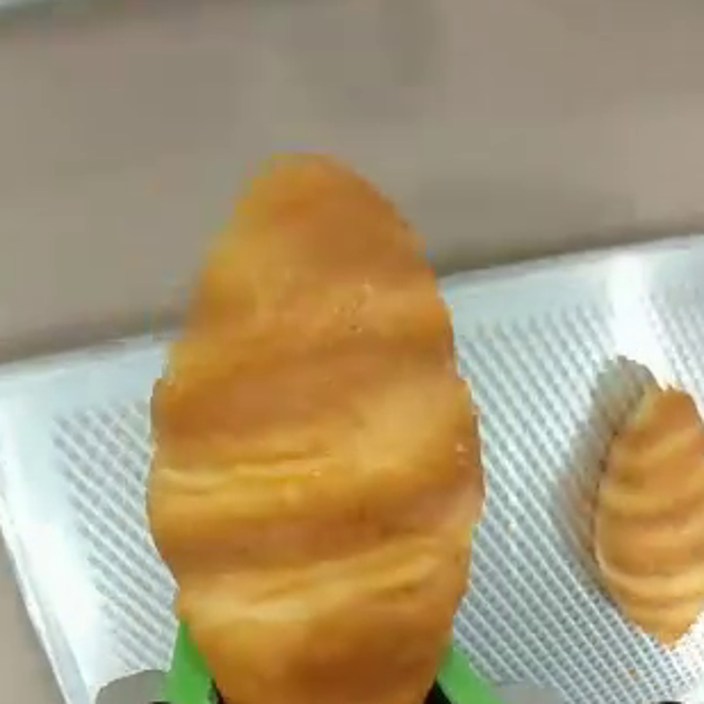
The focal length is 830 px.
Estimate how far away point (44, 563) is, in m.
0.340
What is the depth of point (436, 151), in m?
0.317
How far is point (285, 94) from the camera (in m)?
0.298
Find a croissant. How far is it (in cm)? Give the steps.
Location: (308, 493)
Opposite edges: (150, 506), (477, 523)
Size in the image = √((477 - 150)² + (523 - 506)²) = 327 px
Real size ≈ 4.7 cm
Depth = focal length × real size / size in the image = 830 × 4.7 / 327 = 11.9 cm
